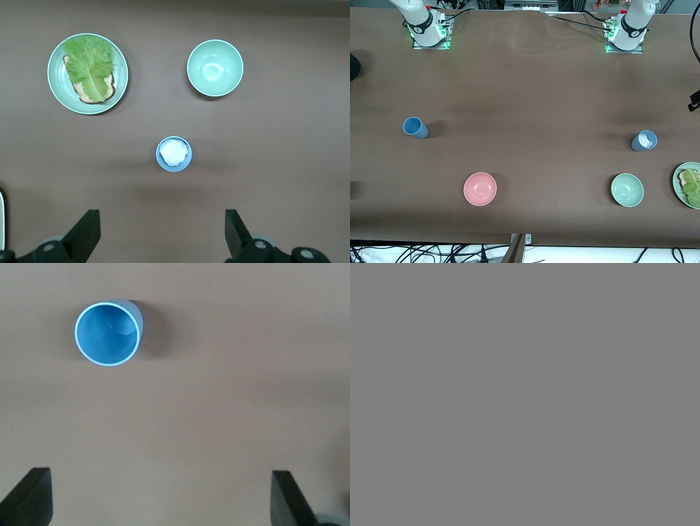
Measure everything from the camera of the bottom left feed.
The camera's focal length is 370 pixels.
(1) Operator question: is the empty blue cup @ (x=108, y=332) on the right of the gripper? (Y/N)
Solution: N.
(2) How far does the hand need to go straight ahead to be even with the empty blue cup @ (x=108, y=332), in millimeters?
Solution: 379
